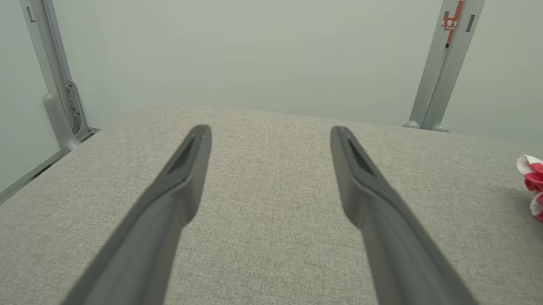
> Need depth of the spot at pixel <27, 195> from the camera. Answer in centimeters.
30.8
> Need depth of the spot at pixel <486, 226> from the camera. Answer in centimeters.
27.6
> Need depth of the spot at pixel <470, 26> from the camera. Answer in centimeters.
60.3
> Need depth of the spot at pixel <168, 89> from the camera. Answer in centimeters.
80.7
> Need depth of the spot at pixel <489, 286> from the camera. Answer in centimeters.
22.9
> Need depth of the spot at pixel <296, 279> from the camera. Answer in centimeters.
23.0
